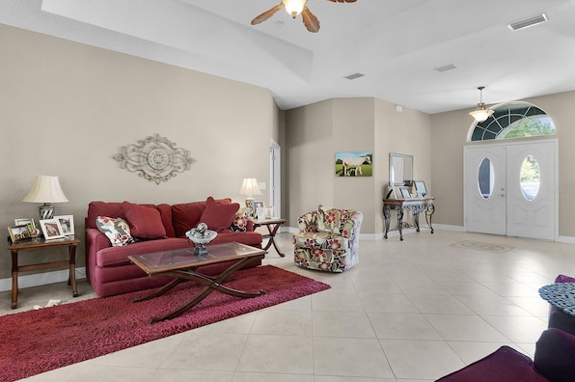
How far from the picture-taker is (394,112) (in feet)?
23.8

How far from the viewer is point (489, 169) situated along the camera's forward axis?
7.45 metres

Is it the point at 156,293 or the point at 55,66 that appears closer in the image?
the point at 156,293

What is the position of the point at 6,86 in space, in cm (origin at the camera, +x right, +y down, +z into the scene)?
(-329, -122, 353)

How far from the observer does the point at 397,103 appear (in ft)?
23.8

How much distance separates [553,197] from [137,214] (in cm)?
790

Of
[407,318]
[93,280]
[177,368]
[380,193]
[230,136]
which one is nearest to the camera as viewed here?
[177,368]

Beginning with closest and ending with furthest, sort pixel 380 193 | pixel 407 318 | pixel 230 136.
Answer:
pixel 407 318 < pixel 230 136 < pixel 380 193

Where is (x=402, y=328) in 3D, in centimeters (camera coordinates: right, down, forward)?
(97, 115, 260)

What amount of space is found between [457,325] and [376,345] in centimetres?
86

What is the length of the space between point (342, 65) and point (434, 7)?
1570 millimetres

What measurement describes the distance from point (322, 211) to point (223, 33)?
289 centimetres

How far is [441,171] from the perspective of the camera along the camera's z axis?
8261 millimetres

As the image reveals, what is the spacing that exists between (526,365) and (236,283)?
9.47 ft

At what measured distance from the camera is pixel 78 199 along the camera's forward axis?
401 cm

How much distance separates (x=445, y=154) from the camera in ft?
26.8

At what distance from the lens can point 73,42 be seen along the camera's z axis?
3946 millimetres

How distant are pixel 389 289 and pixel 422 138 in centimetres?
570

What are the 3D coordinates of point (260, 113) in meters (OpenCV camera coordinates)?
(-0.54, -1.51, 5.94)

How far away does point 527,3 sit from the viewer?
3.36 meters

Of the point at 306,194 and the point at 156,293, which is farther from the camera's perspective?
the point at 306,194

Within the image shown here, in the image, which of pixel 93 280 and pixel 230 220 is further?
pixel 230 220

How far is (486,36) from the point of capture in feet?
13.4
